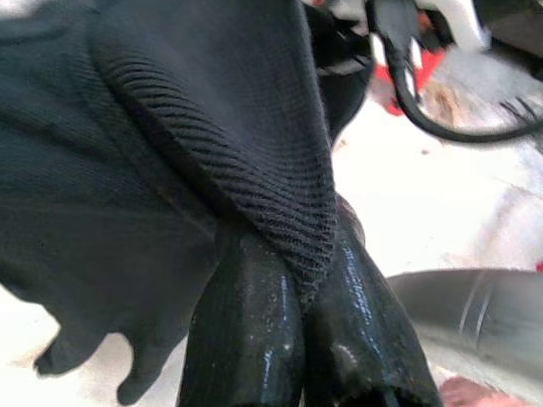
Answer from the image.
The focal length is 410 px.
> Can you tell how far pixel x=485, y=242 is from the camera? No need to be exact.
105 cm
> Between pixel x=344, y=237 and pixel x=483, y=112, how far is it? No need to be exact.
138 cm
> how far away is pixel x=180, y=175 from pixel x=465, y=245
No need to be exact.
107 cm
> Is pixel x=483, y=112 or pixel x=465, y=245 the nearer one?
Pixel x=465, y=245
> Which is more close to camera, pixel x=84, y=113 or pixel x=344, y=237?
Pixel x=344, y=237
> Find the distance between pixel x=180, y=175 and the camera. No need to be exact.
8 cm
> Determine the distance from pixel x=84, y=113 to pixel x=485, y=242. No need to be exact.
112 cm
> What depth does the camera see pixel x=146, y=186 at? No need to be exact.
9 cm
